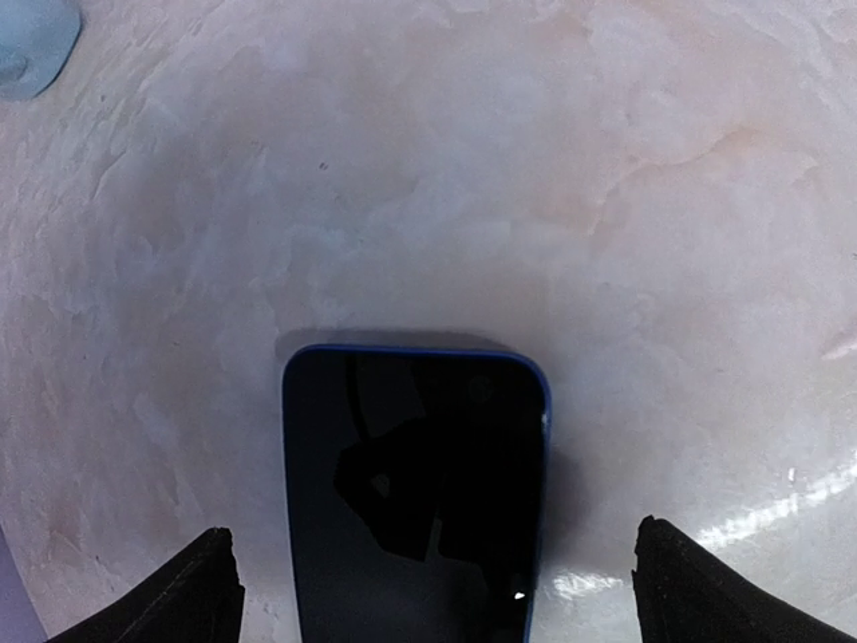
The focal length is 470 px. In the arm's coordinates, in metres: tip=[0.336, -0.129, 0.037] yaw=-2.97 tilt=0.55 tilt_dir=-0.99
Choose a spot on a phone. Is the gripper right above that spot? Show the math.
Phone: pixel (418, 448)
Spot straight below the gripper: (453, 525)
Offset right in the image ~ -0.009 m
Offset up in the image ~ 0.020 m
Image right, in the arm's axes = (cos(yaw), sin(yaw)) = (cos(-2.97), sin(-2.97)) = (-0.985, -0.171)
Image up, in the arm's axes = (-sin(yaw), cos(yaw)) = (0.171, -0.985)
Move = offset right * image right + offset up * image up = -0.009 * (-0.985, -0.171) + 0.020 * (0.171, -0.985) = (0.012, -0.018) m
Goal = tip + move = (0.336, -0.129) + (0.012, -0.018) = (0.348, -0.147) m
Length of the move = sqrt(0.012**2 + (-0.018)**2) = 0.022 m
Lined up (within 0.02 m)? 0.022 >= 0.02, so no
